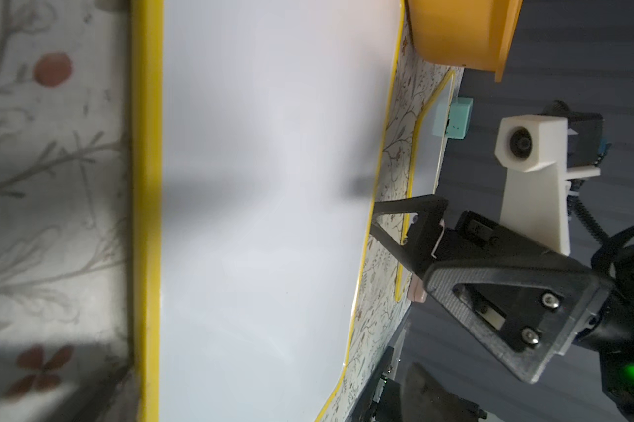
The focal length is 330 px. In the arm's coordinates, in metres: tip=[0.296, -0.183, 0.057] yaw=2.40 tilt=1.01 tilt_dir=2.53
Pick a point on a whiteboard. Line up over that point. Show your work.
Whiteboard: at (283, 2)
Spot straight below the gripper: (180, 330)
Offset right in the picture ~ 0.057 m
Offset up in the picture ~ 0.099 m
Picture right, in the arm's axes = (cos(yaw), sin(yaw)) = (cos(2.40), sin(2.40)) = (-0.737, 0.675)
Picture up, in the arm's axes = (-sin(yaw), cos(yaw)) = (-0.675, -0.737)
Move = offset right * picture right + offset up * picture up = 0.057 * (-0.737, 0.675) + 0.099 * (-0.675, -0.737) = (-0.109, -0.034) m
Target = tip + move = (0.296, -0.183) + (-0.109, -0.034) = (0.187, -0.217) m
Length of the move = sqrt((-0.109)**2 + (-0.034)**2) = 0.114 m
Lined up already (within 0.02 m)? 0.114 >= 0.02, so no
